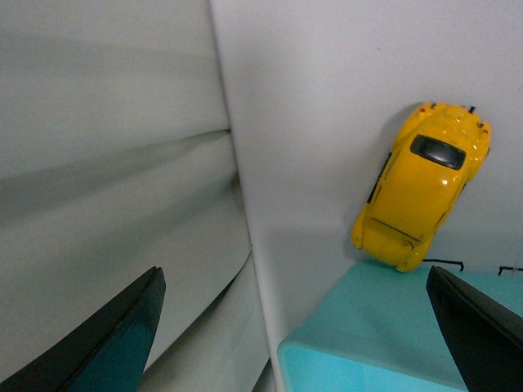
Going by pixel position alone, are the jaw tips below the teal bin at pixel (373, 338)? No.
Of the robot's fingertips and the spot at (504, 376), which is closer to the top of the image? The robot's fingertips are closer to the top edge than the spot at (504, 376).
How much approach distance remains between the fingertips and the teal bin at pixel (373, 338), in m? I'd say 0.022 m.
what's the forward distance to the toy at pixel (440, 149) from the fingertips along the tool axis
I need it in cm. Roughly 8.1 cm ahead of the tips.
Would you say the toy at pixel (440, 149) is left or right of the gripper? Right, no doubt.
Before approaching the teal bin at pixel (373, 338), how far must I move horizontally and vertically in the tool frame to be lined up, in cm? Move 4.3 cm right and 6.2 cm down.
